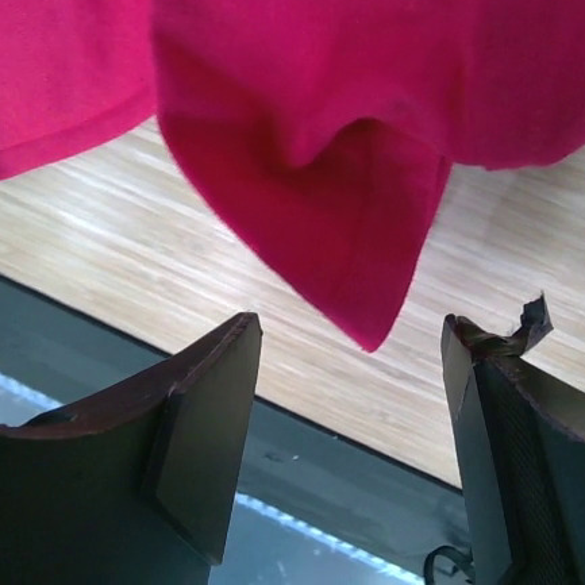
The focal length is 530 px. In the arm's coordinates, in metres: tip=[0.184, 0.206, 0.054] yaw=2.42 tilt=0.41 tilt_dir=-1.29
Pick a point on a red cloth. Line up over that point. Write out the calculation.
Red cloth: at (351, 129)
Going straight down, the gripper lands at: (394, 241)
Error right in the picture ≈ -0.009 m
Error up in the picture ≈ 0.045 m
Picture right, in the arm's axes = (cos(yaw), sin(yaw)) = (cos(2.42), sin(2.42)) = (-0.751, 0.661)
Picture up, in the arm's axes = (-sin(yaw), cos(yaw)) = (-0.661, -0.751)
Move = error right × picture right + error up × picture up = -0.009 × (-0.751, 0.661) + 0.045 × (-0.661, -0.751) = (-0.023, -0.040) m
Goal = tip + move = (0.184, 0.206) + (-0.023, -0.040) = (0.161, 0.166) m
Length of the move = √((-0.023)² + (-0.040)²) = 0.046 m
Lined up before the move (within 0.02 m)? 0.046 ≥ 0.02, so no
